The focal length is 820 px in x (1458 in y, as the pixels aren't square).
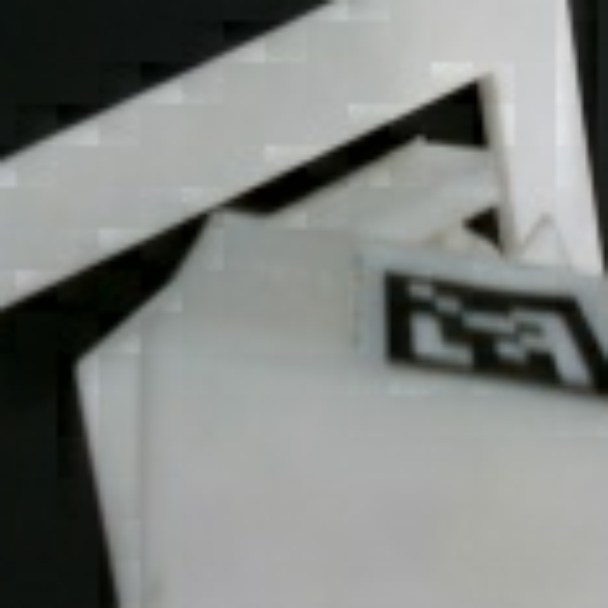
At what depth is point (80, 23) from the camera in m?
0.239

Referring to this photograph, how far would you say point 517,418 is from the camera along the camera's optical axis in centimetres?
6.2

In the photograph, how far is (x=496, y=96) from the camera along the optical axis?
0.209 meters

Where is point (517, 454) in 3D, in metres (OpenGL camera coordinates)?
(0.016, -0.007, -0.062)

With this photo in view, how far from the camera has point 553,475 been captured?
0.205 feet

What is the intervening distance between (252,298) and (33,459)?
190mm

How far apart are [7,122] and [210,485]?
0.197 metres

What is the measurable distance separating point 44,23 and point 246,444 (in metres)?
0.195

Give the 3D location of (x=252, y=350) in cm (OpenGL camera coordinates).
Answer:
(-0.4, -0.2, -6.6)

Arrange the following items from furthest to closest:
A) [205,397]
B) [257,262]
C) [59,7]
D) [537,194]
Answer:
1. [59,7]
2. [537,194]
3. [257,262]
4. [205,397]

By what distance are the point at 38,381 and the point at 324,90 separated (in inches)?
3.97

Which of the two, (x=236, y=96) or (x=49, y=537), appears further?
(x=49, y=537)

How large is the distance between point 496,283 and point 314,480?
0.110 ft

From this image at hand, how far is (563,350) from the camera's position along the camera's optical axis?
7.4cm

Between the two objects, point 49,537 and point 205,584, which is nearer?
point 205,584

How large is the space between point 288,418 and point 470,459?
14mm

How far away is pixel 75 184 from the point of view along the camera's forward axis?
0.212 metres

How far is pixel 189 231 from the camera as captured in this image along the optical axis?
0.790 ft

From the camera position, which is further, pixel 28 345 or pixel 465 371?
pixel 28 345

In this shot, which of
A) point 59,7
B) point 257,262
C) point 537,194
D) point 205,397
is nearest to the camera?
point 205,397

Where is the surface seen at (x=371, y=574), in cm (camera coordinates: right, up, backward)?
(0.5, -1.2, -6.4)

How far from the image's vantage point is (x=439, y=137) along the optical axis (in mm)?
235

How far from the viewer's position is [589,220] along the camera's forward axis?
0.680ft
